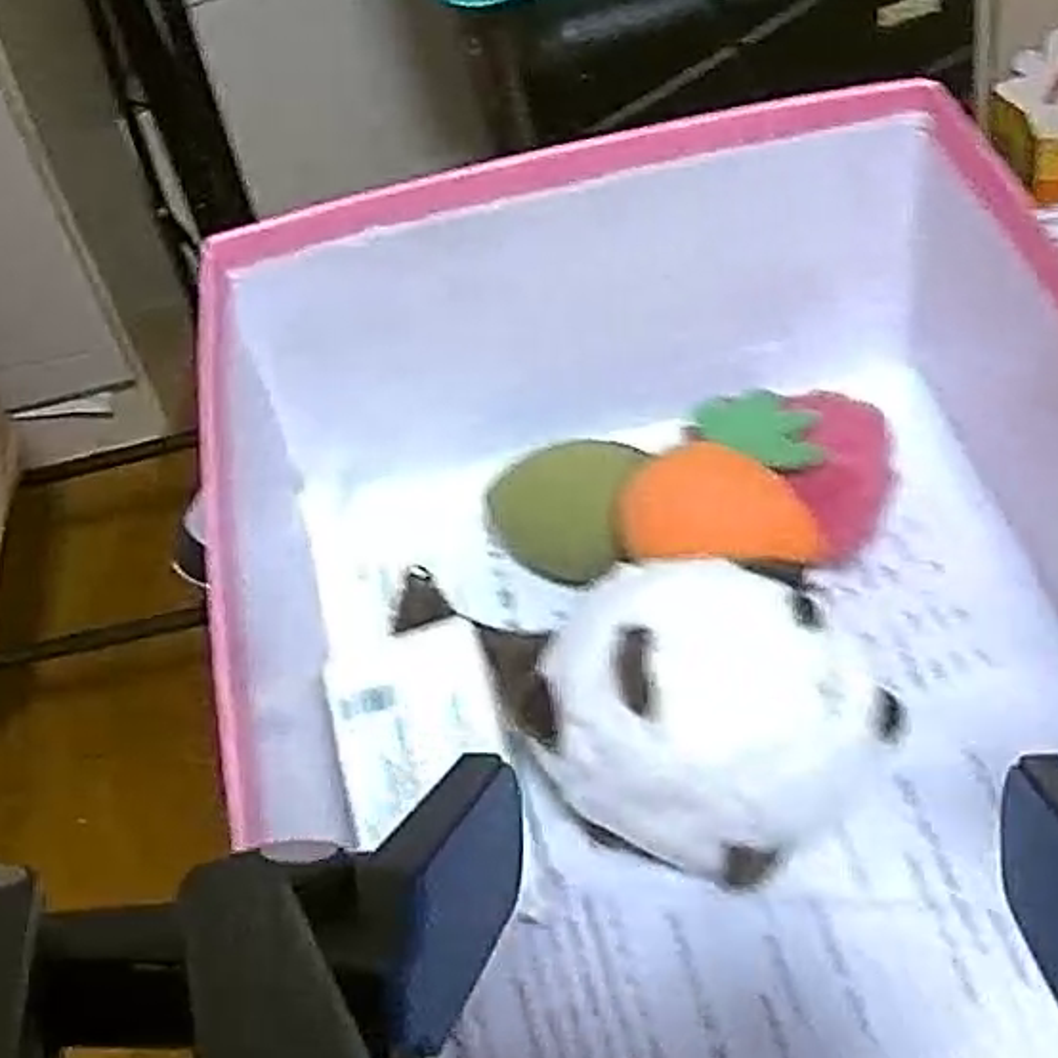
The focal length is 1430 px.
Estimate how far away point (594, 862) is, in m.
0.34
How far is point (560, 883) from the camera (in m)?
0.34
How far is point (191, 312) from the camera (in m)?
1.41
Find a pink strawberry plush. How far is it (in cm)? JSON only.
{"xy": [839, 461], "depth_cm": 37.9}
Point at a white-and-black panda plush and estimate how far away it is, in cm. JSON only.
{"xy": [711, 709], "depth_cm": 29.8}
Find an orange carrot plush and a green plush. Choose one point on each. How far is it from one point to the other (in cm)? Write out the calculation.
Orange carrot plush: at (720, 507), depth ≈ 34.8 cm
Green plush: at (560, 507), depth ≈ 38.0 cm
Difference across the image ≈ 4.3 cm
Depth difference = 38.0 - 34.8 = 3.2 cm
Straight-line distance = √(difference across the image² + depth difference²) = √(4.3² + 3.2²) = 5.4 cm
